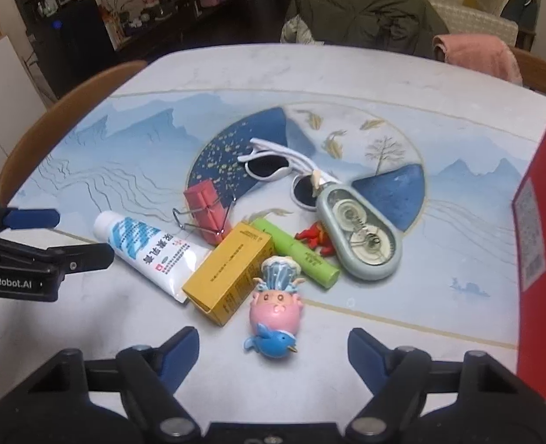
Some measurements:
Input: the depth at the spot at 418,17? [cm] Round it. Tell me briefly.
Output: The spot at 418,17 is at a depth of 84 centimetres.
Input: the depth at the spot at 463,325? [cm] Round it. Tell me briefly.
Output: The spot at 463,325 is at a depth of 21 centimetres.
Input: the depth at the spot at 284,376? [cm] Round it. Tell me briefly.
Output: The spot at 284,376 is at a depth of 21 centimetres.
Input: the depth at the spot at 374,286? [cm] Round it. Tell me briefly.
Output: The spot at 374,286 is at a depth of 24 centimetres.
